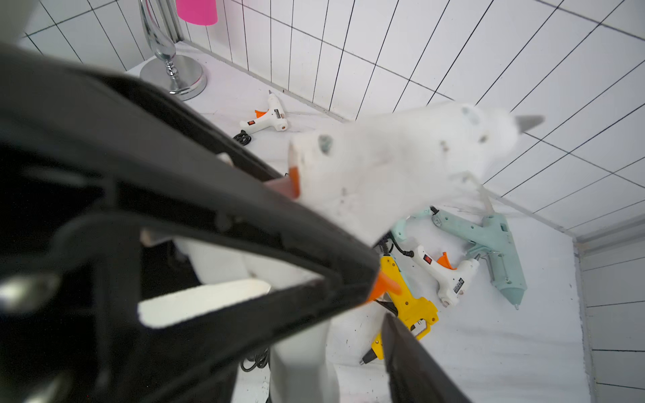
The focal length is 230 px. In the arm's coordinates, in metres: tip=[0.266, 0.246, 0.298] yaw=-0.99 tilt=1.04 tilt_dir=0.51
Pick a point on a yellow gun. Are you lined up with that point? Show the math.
Yellow gun: at (417, 309)
Going straight down, the gripper lands at: (289, 350)
Offset right in the picture ≈ 0.185 m
Offset up in the picture ≈ 0.048 m
Picture right, in the arm's axes = (cos(yaw), sin(yaw)) = (cos(-0.99), sin(-0.99)) = (0.549, -0.836)
Picture up, in the arm's axes = (-sin(yaw), cos(yaw)) = (0.836, 0.549)
Move = offset right × picture right + offset up × picture up = 0.185 × (0.549, -0.836) + 0.048 × (0.836, 0.549) = (0.142, -0.128) m
Target = tip + move = (0.266, 0.246) + (0.142, -0.128) = (0.408, 0.118) m
Distance to move = √(0.142² + (-0.128)²) = 0.191 m
Lined up (within 0.02 m)? 0.191 ≥ 0.02, so no
